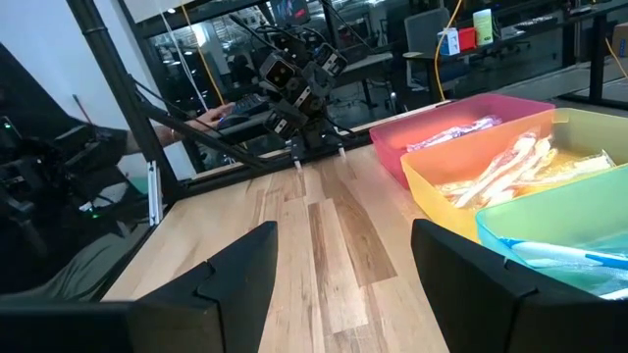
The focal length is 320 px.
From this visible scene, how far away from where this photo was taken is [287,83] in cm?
55.4

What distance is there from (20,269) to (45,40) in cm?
277.5

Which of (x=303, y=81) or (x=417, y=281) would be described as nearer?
(x=417, y=281)

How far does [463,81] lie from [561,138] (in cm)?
346.1

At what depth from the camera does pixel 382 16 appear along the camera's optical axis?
10.776 ft

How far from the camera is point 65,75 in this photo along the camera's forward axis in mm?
2586

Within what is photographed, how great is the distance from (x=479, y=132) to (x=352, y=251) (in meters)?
0.255

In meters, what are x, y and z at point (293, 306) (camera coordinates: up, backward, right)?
(-0.139, -0.338, -0.028)

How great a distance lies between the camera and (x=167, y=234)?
59.3 centimetres

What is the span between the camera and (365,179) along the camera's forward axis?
0.580 m

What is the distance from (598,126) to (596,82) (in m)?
3.262

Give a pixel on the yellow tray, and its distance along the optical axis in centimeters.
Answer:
[510, 170], 41.4 centimeters

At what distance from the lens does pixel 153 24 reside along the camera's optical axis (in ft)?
8.978

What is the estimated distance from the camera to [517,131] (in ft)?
1.526

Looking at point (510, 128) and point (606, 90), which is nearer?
point (510, 128)

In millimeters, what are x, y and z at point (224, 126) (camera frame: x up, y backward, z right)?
(171, -1115, -338)

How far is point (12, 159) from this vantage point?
61.9 centimetres

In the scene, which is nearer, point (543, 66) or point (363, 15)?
point (363, 15)
